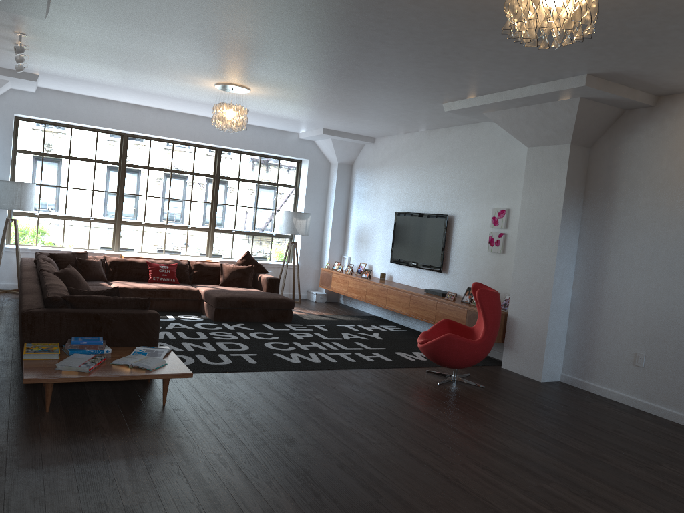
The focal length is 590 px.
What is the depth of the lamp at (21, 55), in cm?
625.5
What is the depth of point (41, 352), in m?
4.415
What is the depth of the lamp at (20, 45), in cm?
581.1
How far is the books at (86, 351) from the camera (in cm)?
464.3
